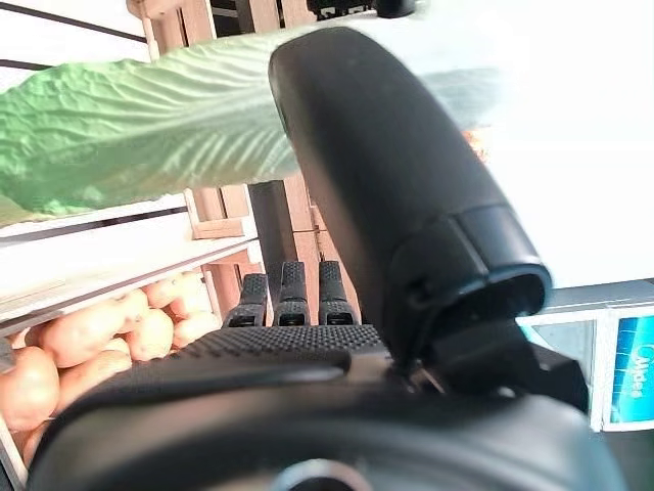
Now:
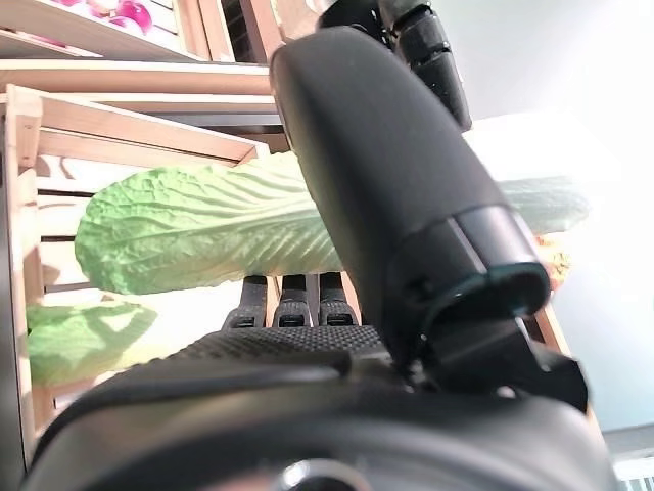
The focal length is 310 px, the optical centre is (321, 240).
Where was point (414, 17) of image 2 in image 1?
out of view
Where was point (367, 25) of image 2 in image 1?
out of view
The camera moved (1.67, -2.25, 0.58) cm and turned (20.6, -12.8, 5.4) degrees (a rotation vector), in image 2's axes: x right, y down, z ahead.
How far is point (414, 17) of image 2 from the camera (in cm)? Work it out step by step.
In image 1: out of view, so can't triangulate
Depth ≈ 17.4 cm
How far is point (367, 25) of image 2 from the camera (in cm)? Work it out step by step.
In image 1: out of view, so can't triangulate
Depth ≈ 22.2 cm
